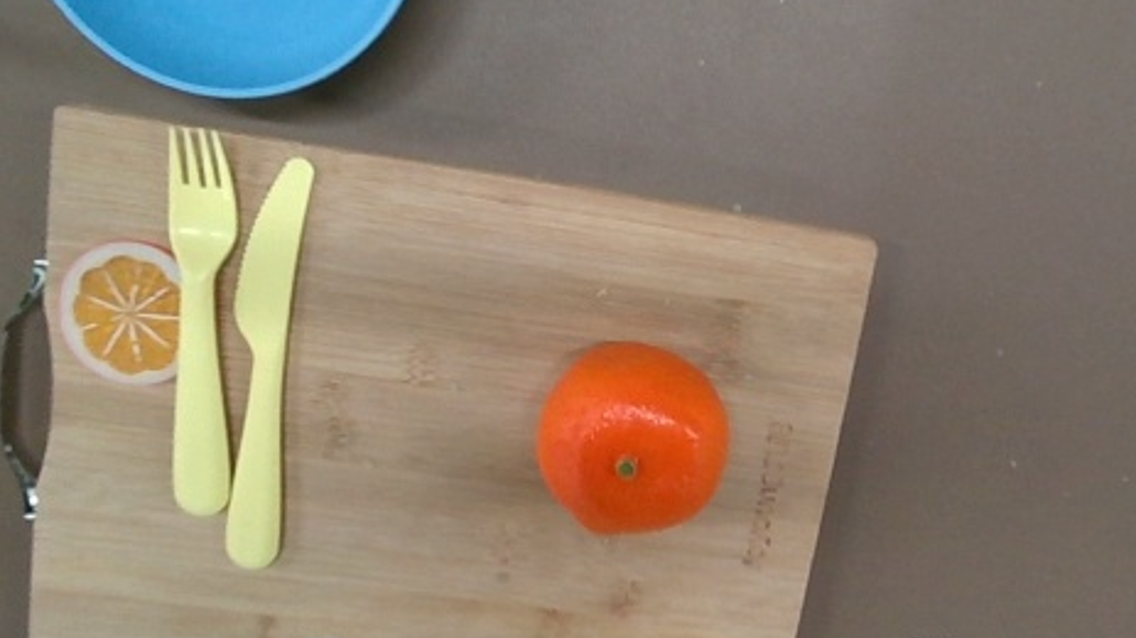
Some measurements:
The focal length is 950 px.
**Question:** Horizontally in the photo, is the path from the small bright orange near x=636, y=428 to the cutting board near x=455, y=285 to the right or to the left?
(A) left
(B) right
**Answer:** A

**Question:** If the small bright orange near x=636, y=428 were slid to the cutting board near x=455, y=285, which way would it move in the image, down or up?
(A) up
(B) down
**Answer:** A

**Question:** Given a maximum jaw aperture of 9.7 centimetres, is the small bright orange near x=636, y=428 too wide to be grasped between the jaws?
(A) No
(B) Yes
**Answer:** A

